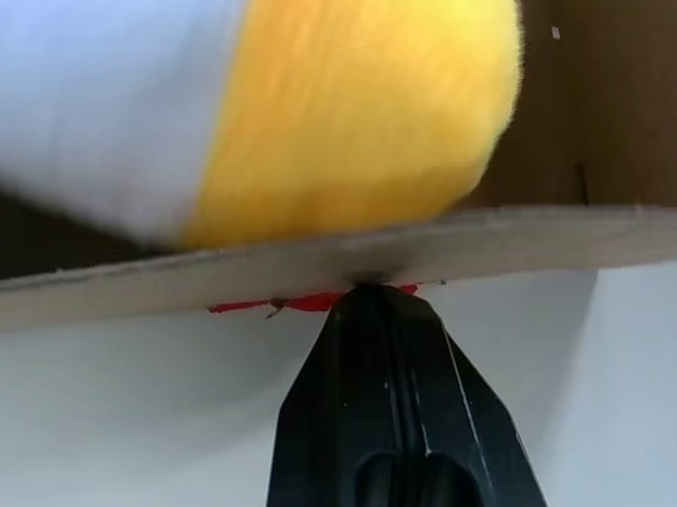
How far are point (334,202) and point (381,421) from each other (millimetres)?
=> 30
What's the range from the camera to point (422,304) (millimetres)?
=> 81
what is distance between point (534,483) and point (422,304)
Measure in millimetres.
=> 31
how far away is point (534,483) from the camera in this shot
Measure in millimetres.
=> 58
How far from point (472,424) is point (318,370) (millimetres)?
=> 22
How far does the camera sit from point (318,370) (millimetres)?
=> 70
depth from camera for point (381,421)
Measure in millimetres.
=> 61
